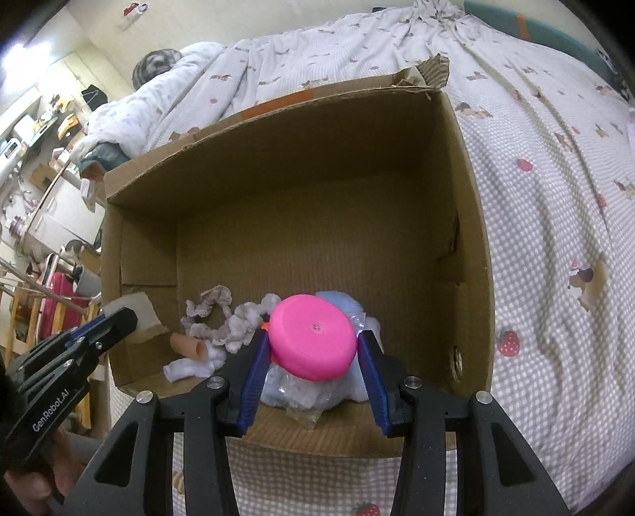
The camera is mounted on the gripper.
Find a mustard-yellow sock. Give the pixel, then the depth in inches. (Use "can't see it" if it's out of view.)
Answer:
can't see it
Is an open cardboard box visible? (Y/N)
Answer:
Y.
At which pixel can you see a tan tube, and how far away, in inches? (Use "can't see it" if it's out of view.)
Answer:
<189, 346>, 7.8 inches
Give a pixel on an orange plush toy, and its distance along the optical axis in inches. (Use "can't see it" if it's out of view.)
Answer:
can't see it
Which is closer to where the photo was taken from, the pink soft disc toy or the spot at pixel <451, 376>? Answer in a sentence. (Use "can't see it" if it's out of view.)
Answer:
Comparing the pink soft disc toy with the spot at pixel <451, 376>, the nearer to the camera is the pink soft disc toy.
